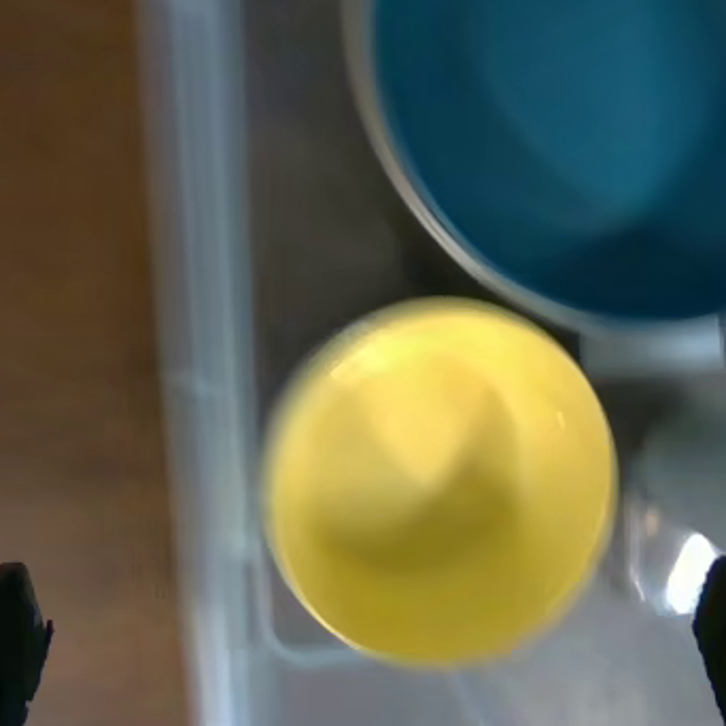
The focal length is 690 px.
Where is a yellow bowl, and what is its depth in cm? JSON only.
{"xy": [440, 457], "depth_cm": 28.9}
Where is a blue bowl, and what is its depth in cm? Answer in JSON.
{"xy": [637, 115], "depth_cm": 27.4}
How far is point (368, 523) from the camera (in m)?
0.283
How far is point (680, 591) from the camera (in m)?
0.318
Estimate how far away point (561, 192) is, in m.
0.269
